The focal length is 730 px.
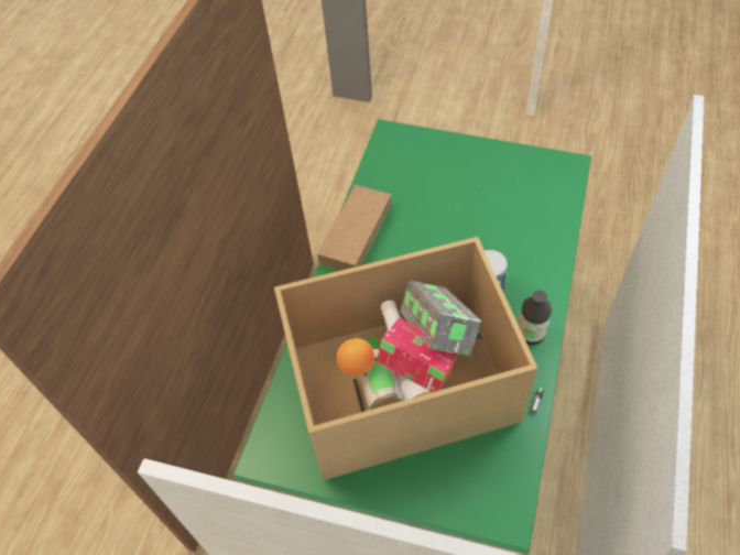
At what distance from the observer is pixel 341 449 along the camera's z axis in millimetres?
1291

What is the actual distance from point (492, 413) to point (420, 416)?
161 millimetres

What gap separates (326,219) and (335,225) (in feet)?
3.45

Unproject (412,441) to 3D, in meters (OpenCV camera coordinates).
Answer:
(0.078, 0.301, 1.347)

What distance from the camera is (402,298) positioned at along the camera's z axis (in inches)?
59.11

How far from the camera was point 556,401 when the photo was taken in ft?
7.39

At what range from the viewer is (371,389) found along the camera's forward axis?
1322mm

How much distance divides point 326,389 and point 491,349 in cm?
34.4

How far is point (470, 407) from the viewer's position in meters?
1.30

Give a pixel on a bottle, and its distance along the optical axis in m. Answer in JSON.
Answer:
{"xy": [535, 317], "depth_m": 1.439}

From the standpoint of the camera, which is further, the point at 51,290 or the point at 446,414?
the point at 446,414

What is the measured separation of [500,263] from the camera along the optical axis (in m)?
1.52

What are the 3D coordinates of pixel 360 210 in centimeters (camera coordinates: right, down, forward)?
(-2.1, -15.4, 170.3)

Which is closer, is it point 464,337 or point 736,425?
point 464,337

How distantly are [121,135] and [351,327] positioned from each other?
1.889 feet

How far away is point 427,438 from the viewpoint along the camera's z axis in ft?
4.46

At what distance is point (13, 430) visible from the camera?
7.570 ft

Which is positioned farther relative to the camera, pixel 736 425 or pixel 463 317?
pixel 736 425

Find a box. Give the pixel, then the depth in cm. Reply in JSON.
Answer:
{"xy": [355, 229], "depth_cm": 167.2}
